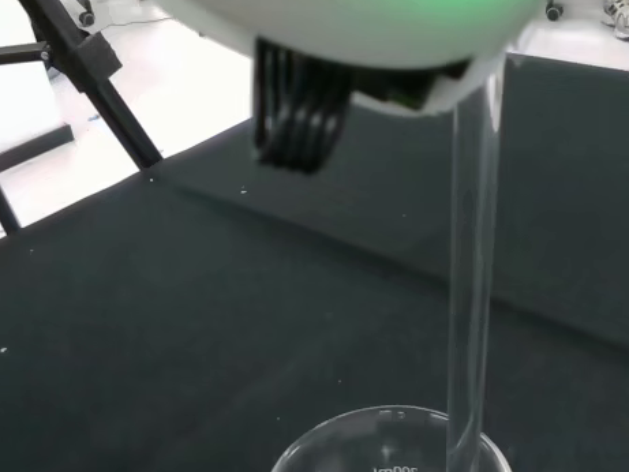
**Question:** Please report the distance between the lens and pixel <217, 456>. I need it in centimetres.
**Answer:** about 37.3 cm

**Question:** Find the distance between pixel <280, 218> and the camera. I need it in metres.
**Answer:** about 0.547 m

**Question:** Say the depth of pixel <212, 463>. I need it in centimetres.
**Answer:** about 37.0 cm

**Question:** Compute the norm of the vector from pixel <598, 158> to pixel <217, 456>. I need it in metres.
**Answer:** about 0.344 m

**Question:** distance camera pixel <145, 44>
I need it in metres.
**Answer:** about 3.269 m

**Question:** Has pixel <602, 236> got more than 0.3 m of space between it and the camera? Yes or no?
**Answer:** yes

